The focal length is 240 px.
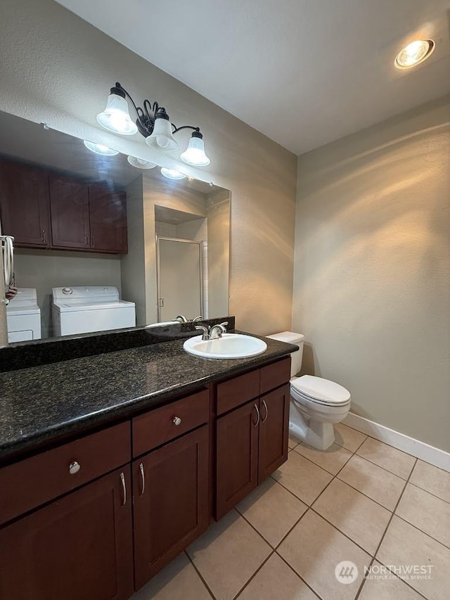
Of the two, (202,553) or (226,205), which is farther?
(226,205)

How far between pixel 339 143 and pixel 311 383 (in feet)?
6.57

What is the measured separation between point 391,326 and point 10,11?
8.78 ft

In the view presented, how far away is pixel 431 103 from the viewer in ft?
5.19

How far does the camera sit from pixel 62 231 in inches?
46.4

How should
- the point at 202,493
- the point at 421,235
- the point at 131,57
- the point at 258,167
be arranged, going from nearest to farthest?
the point at 202,493, the point at 131,57, the point at 421,235, the point at 258,167

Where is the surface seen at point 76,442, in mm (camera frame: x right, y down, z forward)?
(-435, 418, 700)

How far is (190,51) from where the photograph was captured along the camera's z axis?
1299 mm

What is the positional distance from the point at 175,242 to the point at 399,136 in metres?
1.77

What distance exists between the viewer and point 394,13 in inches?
43.1

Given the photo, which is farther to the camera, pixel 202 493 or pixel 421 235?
pixel 421 235

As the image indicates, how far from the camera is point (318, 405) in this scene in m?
1.67

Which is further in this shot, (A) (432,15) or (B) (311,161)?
(B) (311,161)

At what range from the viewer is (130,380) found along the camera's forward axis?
0.94 m

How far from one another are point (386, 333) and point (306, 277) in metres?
0.81

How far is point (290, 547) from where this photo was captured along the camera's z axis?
114 centimetres

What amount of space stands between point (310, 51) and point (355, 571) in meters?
2.54

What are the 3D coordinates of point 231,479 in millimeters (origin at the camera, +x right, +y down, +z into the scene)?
(33, 885, 1182)

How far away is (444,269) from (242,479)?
1806mm

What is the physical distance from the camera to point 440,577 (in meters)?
1.03

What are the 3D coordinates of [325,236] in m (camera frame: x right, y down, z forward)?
(0.90, -0.57, 2.14)

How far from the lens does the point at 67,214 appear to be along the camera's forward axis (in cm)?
119

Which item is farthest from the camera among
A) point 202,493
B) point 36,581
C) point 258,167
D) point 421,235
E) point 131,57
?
point 258,167
